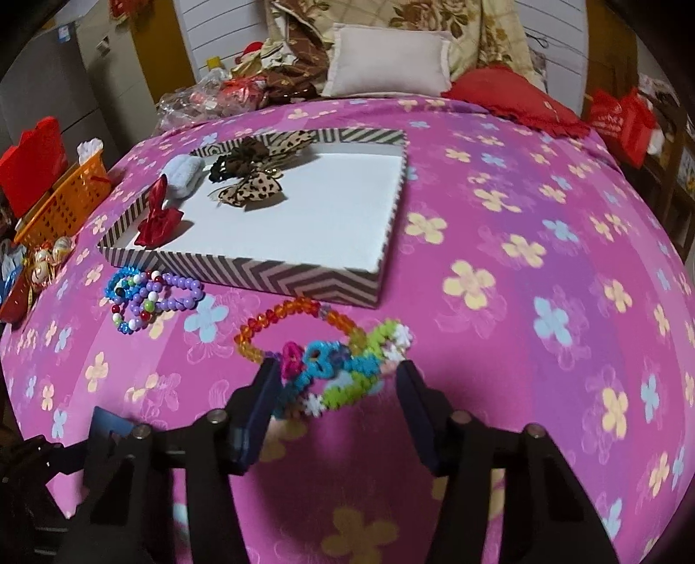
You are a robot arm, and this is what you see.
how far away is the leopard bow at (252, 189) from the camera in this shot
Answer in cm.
25.5 centimetres

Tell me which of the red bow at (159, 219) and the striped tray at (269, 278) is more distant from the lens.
The red bow

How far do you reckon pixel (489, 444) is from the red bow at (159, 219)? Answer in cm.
33.8 centimetres

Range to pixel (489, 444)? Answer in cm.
5.9 centimetres

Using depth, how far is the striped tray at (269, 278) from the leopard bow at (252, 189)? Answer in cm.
14.3 centimetres

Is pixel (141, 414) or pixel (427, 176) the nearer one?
Pixel (141, 414)

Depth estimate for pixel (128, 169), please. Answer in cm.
49.8 centimetres

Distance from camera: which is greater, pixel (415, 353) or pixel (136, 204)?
Pixel (136, 204)

